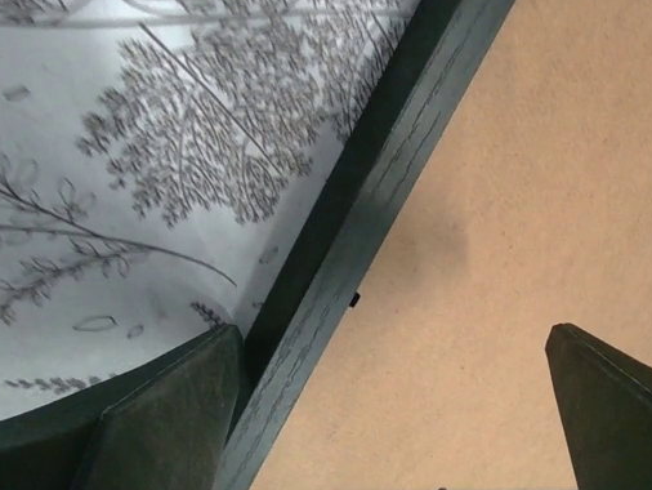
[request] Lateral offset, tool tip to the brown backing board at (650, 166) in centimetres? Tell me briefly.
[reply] 9.4 cm right, approximately.
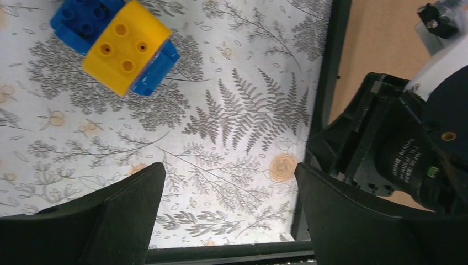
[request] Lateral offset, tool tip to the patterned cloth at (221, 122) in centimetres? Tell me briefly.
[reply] 1.3 cm left, approximately.
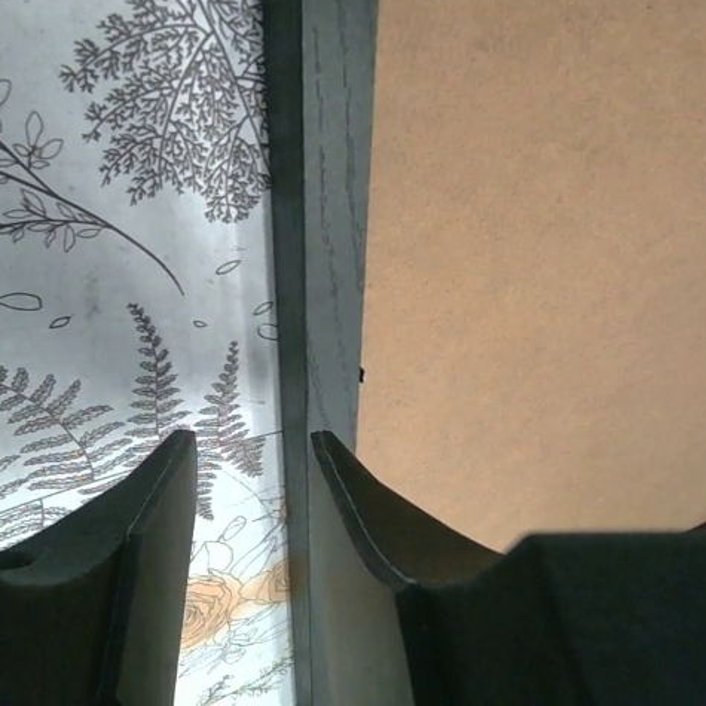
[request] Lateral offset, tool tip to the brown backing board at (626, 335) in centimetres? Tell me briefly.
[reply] 13.3 cm right, approximately.
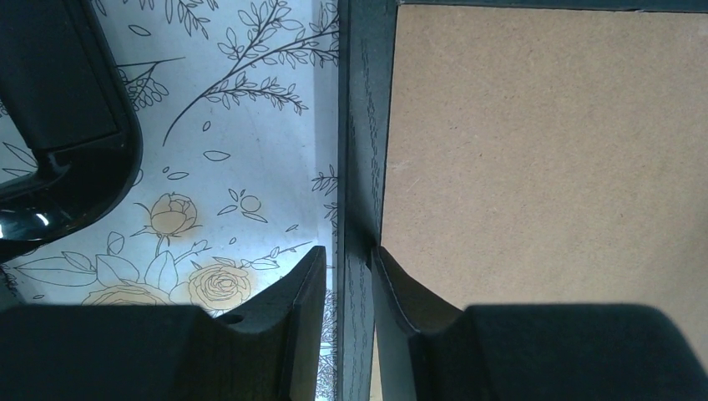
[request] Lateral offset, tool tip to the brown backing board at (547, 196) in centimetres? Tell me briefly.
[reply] 9.4 cm right, approximately.
